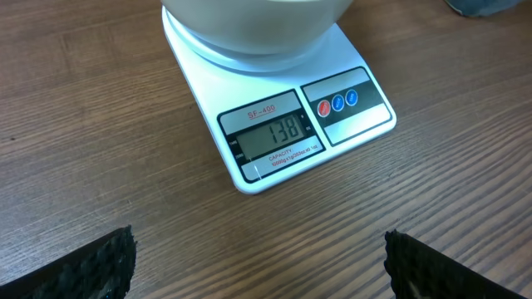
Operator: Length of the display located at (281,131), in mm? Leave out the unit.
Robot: 50
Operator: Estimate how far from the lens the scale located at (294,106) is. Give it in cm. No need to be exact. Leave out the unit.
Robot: 21
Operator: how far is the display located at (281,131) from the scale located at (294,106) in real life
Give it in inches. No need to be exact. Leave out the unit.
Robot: 1
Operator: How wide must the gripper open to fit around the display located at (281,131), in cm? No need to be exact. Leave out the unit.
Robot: 2
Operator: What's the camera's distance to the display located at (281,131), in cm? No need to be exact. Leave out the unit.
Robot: 20
